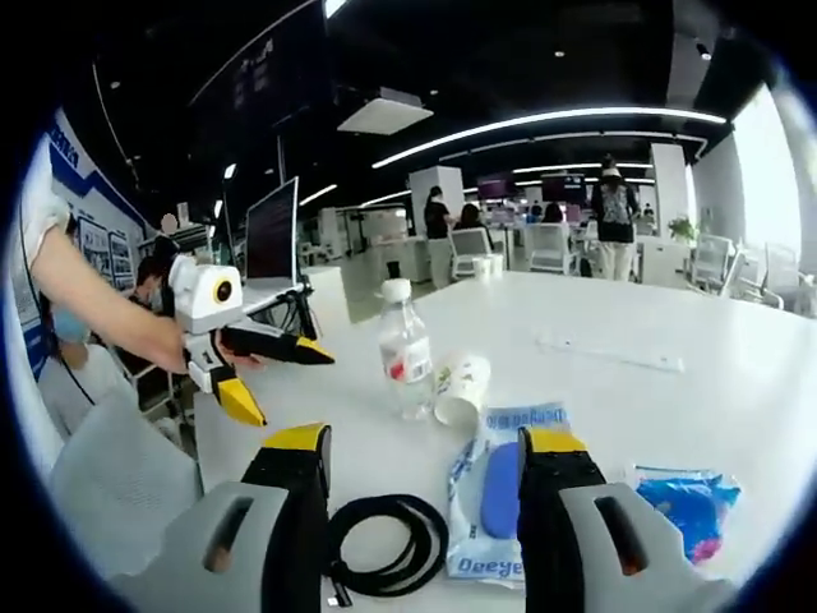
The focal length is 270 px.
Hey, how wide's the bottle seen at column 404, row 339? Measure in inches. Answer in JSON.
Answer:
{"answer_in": 2.2}
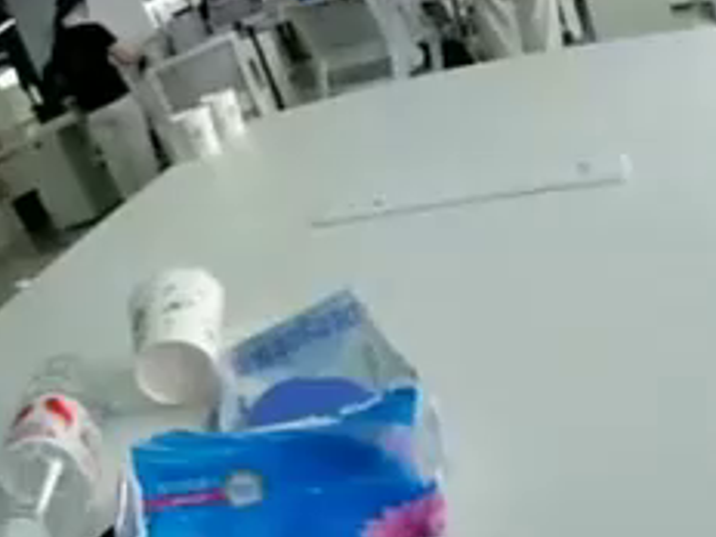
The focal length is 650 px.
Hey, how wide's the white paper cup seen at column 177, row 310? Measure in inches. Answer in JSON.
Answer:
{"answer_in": 2.2}
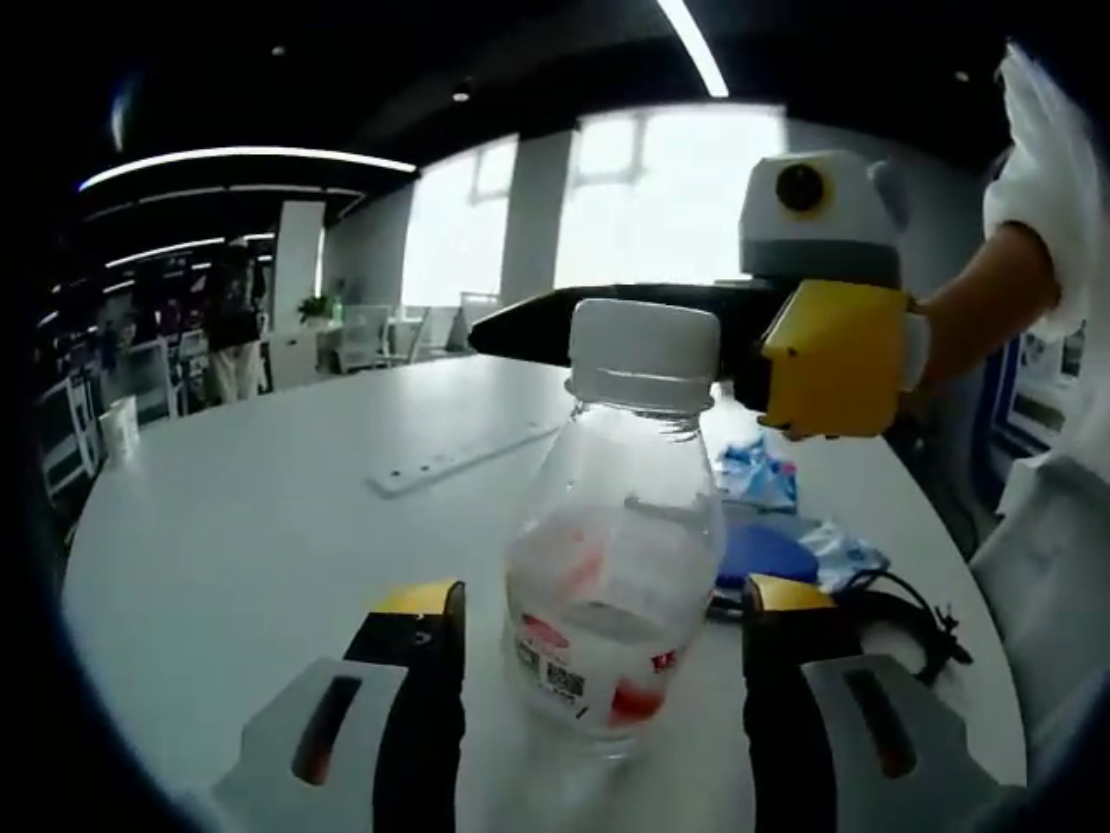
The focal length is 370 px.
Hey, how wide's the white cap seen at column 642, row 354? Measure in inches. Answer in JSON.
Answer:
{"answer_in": 0.8}
